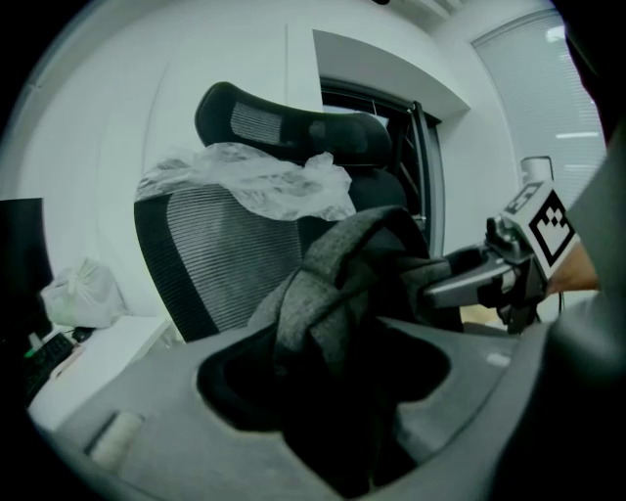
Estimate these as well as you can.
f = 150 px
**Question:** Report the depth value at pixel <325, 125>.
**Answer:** That's 23.2 centimetres.

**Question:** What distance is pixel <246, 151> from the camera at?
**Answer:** About 16.4 centimetres.

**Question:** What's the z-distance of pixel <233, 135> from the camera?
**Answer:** Pixel <233, 135> sits about 15.8 centimetres away.

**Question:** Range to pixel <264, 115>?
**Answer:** Around 17.7 centimetres.

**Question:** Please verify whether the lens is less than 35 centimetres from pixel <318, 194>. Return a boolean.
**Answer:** true

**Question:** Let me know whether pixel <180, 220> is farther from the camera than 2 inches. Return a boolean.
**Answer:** true

